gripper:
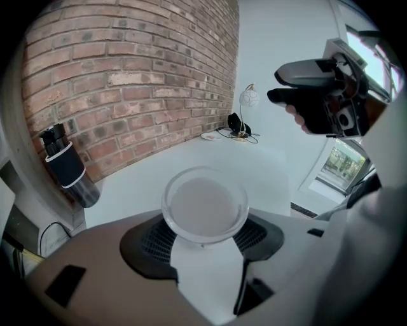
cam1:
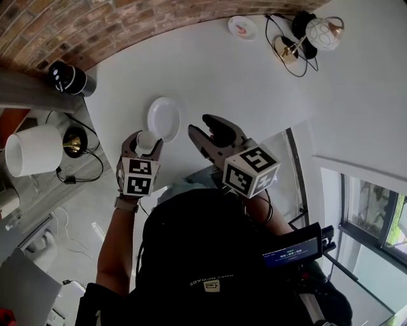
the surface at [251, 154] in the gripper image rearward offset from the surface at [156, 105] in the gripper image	163 millimetres
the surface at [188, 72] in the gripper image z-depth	398 millimetres
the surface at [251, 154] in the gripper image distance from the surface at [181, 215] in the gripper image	544 millimetres
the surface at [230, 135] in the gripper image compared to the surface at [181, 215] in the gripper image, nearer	the surface at [181, 215] in the gripper image
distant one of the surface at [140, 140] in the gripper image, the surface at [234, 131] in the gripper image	the surface at [234, 131] in the gripper image
